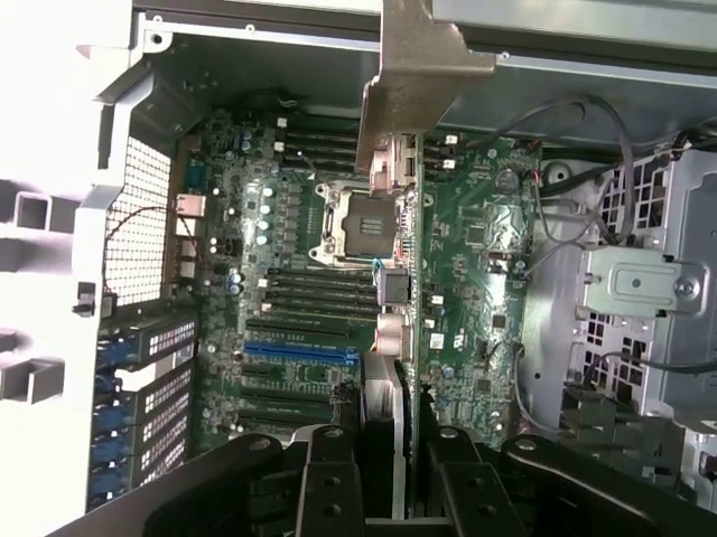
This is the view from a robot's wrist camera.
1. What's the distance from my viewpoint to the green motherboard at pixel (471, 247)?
The green motherboard at pixel (471, 247) lies at roughly 38.7 centimetres from the camera.
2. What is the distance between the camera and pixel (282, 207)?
Pixel (282, 207) appears at a camera distance of 38.4 centimetres.
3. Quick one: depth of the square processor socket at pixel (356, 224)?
From the viewpoint of this photo, the square processor socket at pixel (356, 224) is 38.3 centimetres away.
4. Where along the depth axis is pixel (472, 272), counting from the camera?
Looking through the camera, pixel (472, 272) is about 38.7 centimetres away.
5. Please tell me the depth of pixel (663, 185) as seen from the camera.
In this image, the depth of pixel (663, 185) is roughly 31.9 centimetres.
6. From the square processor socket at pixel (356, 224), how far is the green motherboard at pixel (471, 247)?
The actual distance between the square processor socket at pixel (356, 224) and the green motherboard at pixel (471, 247) is close to 10.2 centimetres.
